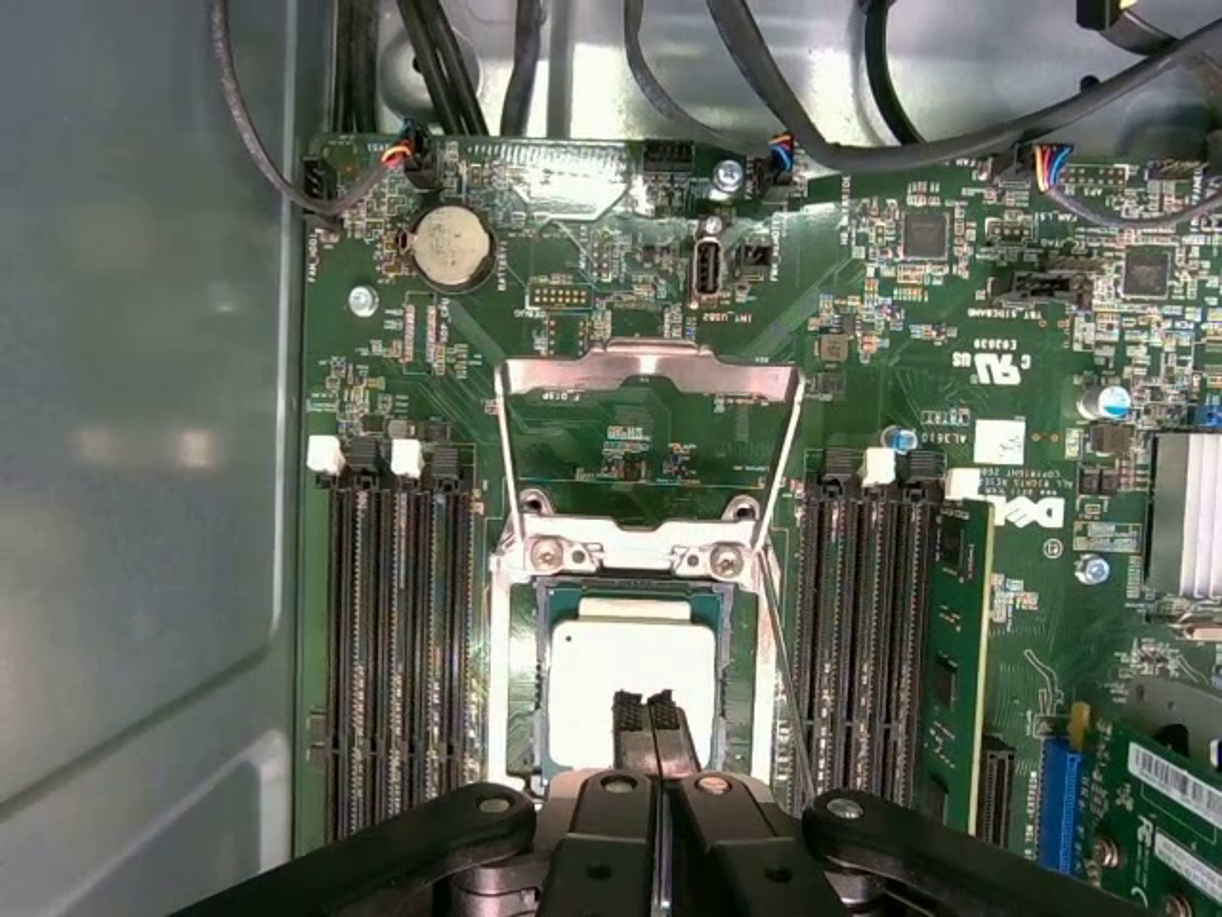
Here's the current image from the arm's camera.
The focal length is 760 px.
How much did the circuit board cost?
Can't tell from the photo.
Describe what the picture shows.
A gripper is over a processor in its socket on a green Dell motherboard, with memory slots on both sides, a coin battery and cables along the top.
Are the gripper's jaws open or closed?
Closed, or very nearly so.
Quick check: the round silver coin battery at (453, 243) wider than 0.05 m?
no
What's the as-the-crow-flies distance from the green motherboard at (896, 304) to the small square silvery-grey cpu at (602, 660)?
0.121 m
